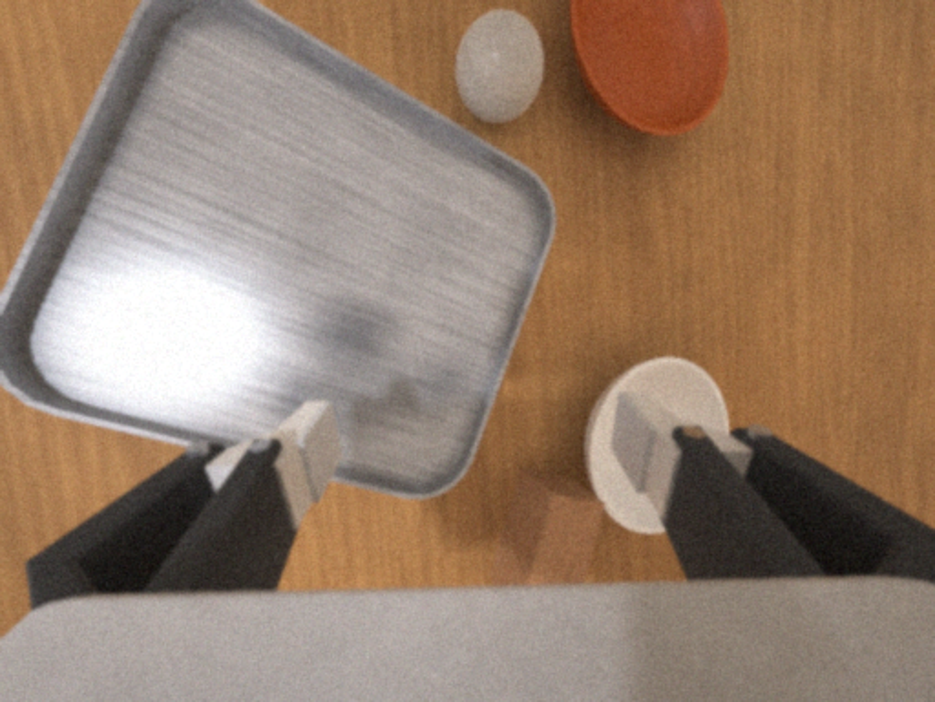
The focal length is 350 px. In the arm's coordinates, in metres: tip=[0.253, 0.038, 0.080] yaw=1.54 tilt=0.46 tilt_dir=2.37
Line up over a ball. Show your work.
Ball: at (499, 66)
Where the gripper would land: (431, 391)
Gap right in the image ~ 0.027 m
Gap up in the image ~ 0.137 m
Image right, in the arm's axes = (cos(yaw), sin(yaw)) = (cos(1.54), sin(1.54)) = (0.031, 1.000)
Image up, in the arm's axes = (-sin(yaw), cos(yaw)) = (-1.000, 0.031)
Move = gap right * image right + gap up * image up = 0.027 * (0.031, 1.000) + 0.137 * (-1.000, 0.031) = (-0.136, 0.031) m
Goal = tip + move = (0.253, 0.038) + (-0.136, 0.031) = (0.117, 0.069) m
Distance to move = sqrt((-0.136)**2 + 0.031**2) = 0.139 m
Lined up before the move (within 0.02 m)? 0.139 >= 0.02, so no
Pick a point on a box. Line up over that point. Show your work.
Box: at (546, 532)
Where the gripper would land: (431, 391)
Gap right in the image ~ 0.045 m
Gap up in the image ~ -0.066 m
Image right, in the arm's axes = (cos(yaw), sin(yaw)) = (cos(1.54), sin(1.54)) = (0.031, 1.000)
Image up, in the arm's axes = (-sin(yaw), cos(yaw)) = (-1.000, 0.031)
Move = gap right * image right + gap up * image up = 0.045 * (0.031, 1.000) + (-0.066) * (-1.000, 0.031) = (0.067, 0.043) m
Goal = tip + move = (0.253, 0.038) + (0.067, 0.043) = (0.320, 0.081) m
Distance to move = sqrt(0.067**2 + 0.043**2) = 0.080 m
Lined up before the move (within 0.02 m)? 0.080 >= 0.02, so no
